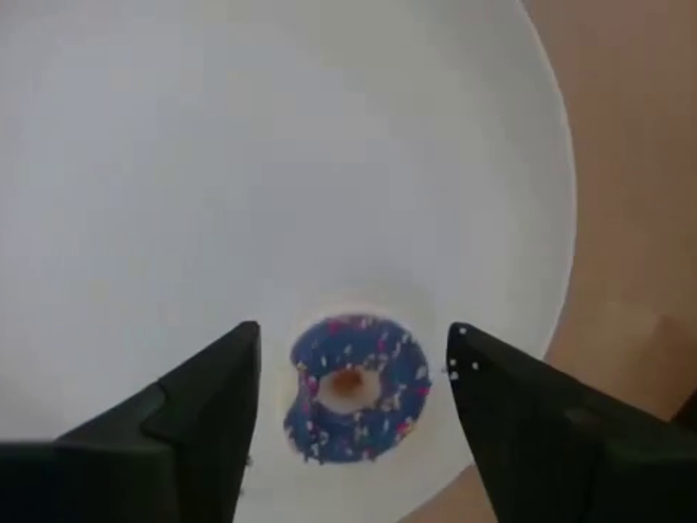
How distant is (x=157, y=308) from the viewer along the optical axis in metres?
0.130

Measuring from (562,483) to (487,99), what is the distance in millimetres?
103

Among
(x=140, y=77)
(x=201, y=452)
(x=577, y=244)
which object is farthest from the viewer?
(x=577, y=244)

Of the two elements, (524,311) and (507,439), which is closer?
(507,439)

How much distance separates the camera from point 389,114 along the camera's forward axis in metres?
0.132

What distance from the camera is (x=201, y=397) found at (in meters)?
0.065

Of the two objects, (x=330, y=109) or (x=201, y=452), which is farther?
(x=330, y=109)

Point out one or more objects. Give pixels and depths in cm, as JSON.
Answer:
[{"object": "coin-sized blue sprinkled donut", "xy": [355, 385], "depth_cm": 14.1}]

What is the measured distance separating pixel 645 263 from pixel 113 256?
7.09 inches

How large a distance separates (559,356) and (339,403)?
88mm

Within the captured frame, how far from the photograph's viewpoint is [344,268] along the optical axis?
0.138 metres

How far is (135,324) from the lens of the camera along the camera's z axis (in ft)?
0.425

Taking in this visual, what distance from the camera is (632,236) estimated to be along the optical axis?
172 mm

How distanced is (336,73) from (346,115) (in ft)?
0.038

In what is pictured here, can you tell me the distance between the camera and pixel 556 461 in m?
0.068

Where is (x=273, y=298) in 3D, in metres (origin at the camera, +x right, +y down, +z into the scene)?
(-0.022, 0.011, 0.136)

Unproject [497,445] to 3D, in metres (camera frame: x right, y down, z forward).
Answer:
(0.026, 0.032, 0.083)

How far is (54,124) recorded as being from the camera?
11.9cm
